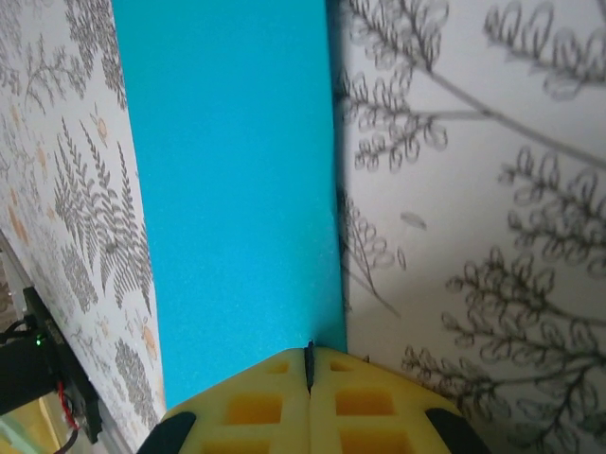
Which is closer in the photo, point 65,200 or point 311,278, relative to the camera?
point 311,278

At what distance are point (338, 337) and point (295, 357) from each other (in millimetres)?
11

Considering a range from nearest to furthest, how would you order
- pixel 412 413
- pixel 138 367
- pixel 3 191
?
pixel 412 413, pixel 138 367, pixel 3 191

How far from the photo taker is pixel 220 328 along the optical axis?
122 mm

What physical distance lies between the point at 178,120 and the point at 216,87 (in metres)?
0.022

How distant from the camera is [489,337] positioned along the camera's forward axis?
61mm

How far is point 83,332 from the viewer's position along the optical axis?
0.956ft

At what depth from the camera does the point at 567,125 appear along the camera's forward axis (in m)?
0.047

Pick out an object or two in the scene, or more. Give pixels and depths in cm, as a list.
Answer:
- paper [227,189]: 10.0 cm

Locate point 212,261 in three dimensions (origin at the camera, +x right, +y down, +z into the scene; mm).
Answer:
(-29, 11, 115)

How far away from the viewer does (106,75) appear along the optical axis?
0.141m

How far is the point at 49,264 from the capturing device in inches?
12.65

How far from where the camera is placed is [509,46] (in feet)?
0.161

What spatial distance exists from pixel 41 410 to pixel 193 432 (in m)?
0.838

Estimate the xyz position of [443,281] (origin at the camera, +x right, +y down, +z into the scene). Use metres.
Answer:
(0.024, 0.010, 0.064)

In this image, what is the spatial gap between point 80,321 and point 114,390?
6.4 centimetres

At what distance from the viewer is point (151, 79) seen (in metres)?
0.116

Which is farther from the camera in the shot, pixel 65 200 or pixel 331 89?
pixel 65 200
